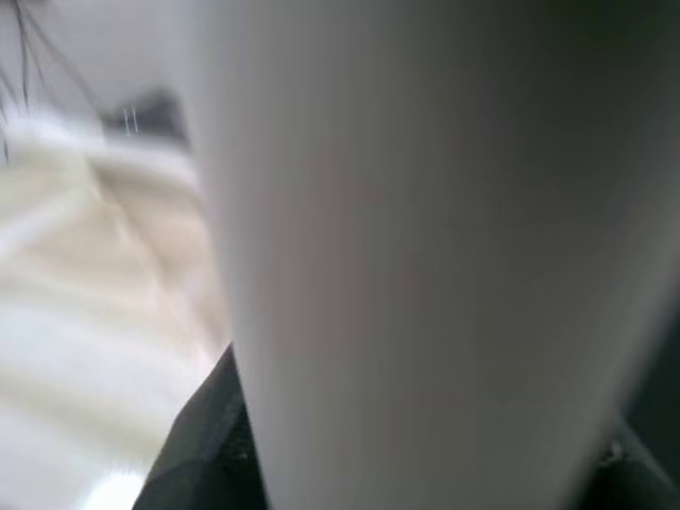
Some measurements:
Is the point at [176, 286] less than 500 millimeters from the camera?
yes

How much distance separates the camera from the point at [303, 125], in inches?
2.7 inches

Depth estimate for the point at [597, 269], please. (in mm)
83 millimeters

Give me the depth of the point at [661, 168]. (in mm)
53 millimeters

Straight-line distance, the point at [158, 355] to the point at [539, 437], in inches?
8.6 inches

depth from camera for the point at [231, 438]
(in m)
0.062 meters

